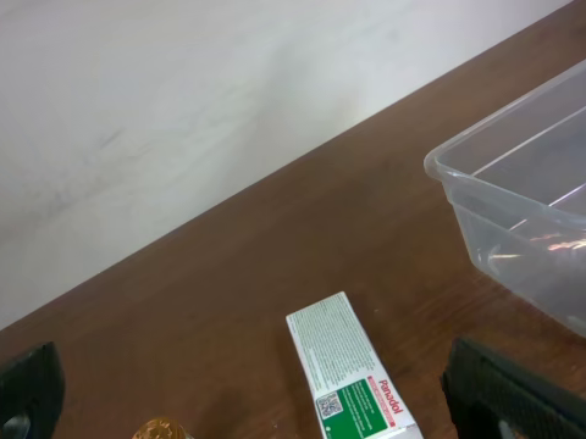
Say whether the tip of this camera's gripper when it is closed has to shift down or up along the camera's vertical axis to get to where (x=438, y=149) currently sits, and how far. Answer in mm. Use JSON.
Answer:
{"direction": "up", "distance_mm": 83}

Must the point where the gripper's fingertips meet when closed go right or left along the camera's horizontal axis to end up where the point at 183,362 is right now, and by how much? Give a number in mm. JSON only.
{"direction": "left", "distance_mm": 95}

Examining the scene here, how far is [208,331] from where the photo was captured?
39.0cm

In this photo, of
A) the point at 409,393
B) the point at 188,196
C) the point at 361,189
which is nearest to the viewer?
the point at 409,393

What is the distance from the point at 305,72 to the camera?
1.967 feet

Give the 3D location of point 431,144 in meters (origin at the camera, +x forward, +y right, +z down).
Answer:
(0.509, 0.171, -0.093)

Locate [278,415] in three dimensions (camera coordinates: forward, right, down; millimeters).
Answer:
(283, -10, 141)

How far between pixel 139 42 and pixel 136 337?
37.9cm

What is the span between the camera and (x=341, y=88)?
627mm

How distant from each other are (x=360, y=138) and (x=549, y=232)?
41.9 centimetres

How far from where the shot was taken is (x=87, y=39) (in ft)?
1.60

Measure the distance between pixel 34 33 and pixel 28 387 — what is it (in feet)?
1.79

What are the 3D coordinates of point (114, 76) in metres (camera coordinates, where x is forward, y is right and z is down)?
(0.515, -0.242, -0.194)

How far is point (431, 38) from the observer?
64.4 cm

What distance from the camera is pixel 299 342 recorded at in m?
0.29

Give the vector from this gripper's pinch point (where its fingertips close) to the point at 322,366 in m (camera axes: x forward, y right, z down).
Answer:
(0.172, 0.029, 0.064)

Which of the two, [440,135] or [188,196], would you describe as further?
[188,196]

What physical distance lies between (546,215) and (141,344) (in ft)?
1.27

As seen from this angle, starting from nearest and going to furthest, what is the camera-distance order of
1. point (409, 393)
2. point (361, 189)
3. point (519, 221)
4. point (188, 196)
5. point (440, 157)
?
point (519, 221), point (409, 393), point (440, 157), point (361, 189), point (188, 196)

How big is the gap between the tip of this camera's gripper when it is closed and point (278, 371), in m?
0.24

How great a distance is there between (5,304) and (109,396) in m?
0.35

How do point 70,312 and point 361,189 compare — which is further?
point 70,312

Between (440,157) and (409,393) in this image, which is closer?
(409,393)

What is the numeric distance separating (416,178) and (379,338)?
0.22 meters

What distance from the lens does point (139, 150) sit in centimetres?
56.3

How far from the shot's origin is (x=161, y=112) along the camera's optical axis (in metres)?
0.55

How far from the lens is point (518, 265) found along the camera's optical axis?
0.868 ft
